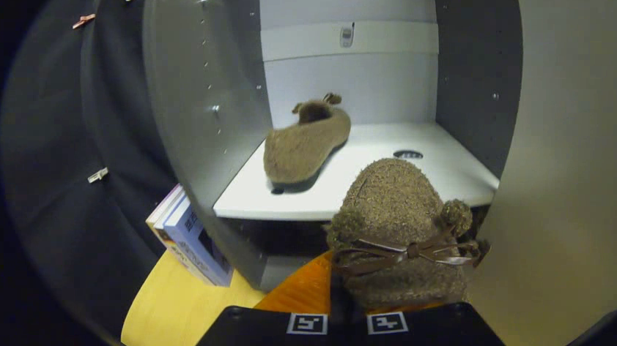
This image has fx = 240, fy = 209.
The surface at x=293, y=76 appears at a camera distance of 439 millimetres.
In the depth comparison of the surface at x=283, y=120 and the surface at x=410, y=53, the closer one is the surface at x=410, y=53.
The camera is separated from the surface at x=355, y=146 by 377 millimetres.
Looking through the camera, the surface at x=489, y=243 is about 222 millimetres away.
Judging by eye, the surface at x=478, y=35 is 203 millimetres from the camera.
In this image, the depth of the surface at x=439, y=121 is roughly 413 millimetres.
